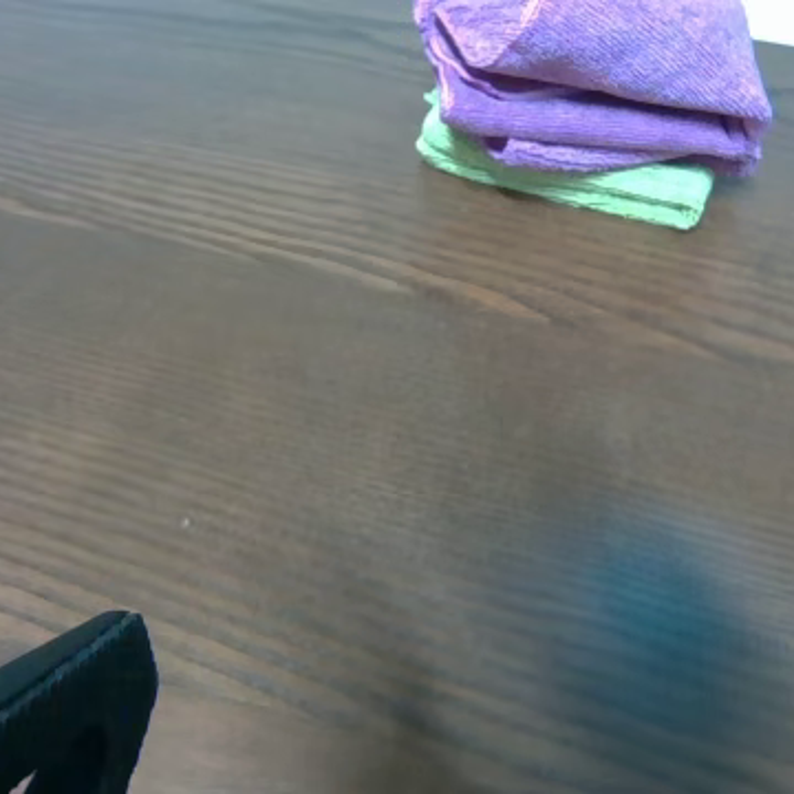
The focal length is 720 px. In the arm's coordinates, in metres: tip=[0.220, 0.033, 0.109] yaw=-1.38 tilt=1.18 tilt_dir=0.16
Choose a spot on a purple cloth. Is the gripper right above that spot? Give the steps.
Purple cloth: pixel (592, 84)
Going straight down, the gripper lands: below the image
Error right in the image ≈ 0.056 m
Error up in the image ≈ 0.266 m
Image right, in the arm's axes = (cos(yaw), sin(yaw)) = (cos(-1.38), sin(-1.38)) = (0.190, -0.982)
Image up, in the arm's axes = (-sin(yaw), cos(yaw)) = (0.982, 0.190)
Move = error right * image right + error up * image up = 0.056 * (0.190, -0.982) + 0.266 * (0.982, 0.190) = (0.272, -0.004) m
Goal = tip + move = (0.220, 0.033) + (0.272, -0.004) = (0.492, 0.029) m
Length of the move = sqrt(0.272^2 + (-0.004)^2) = 0.272 m
Lined up (within 0.02 m)? 0.272 >= 0.02, so no
